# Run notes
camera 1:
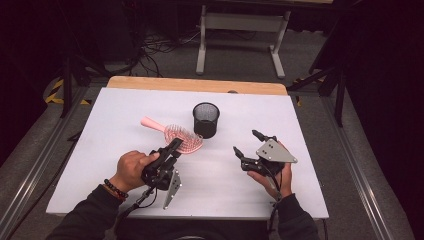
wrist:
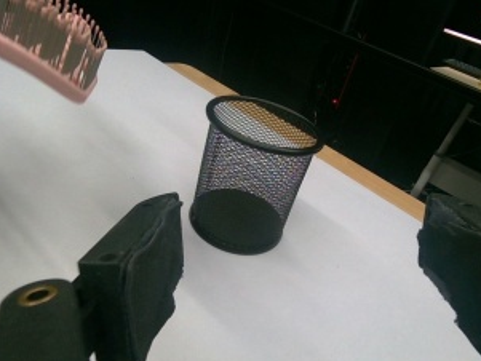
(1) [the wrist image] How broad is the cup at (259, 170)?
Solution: Roughly 7.7 cm
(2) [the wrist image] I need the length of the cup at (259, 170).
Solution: Roughly 12.5 cm
